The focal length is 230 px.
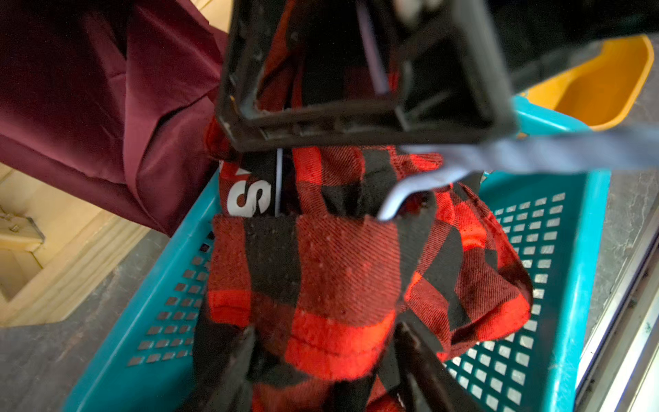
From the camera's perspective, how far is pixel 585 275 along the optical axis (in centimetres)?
14.4

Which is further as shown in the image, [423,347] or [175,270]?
[175,270]

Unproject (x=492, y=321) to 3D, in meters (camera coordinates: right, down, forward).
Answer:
(0.109, 0.072, 0.151)

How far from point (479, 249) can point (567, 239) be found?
0.187 ft

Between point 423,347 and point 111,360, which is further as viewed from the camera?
point 111,360

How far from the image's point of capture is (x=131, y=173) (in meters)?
0.150

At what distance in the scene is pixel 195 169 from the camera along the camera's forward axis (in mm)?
190

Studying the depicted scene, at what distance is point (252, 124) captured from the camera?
0.072m

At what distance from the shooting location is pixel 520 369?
0.478ft

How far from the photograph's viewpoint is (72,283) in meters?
0.245

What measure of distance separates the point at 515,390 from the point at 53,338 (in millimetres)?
439

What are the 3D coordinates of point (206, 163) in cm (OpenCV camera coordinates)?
(-10.3, -3.2, 19.7)

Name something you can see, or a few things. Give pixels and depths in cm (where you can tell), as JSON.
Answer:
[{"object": "teal basket", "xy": [584, 267], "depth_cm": 14.6}, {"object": "pale blue hanger", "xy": [534, 157]}, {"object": "plaid shirt", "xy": [339, 278]}]

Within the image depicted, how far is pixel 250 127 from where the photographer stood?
7.5 centimetres

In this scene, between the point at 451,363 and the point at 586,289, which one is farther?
the point at 451,363

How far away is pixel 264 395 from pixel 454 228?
0.437ft

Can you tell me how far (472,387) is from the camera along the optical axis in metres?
0.169
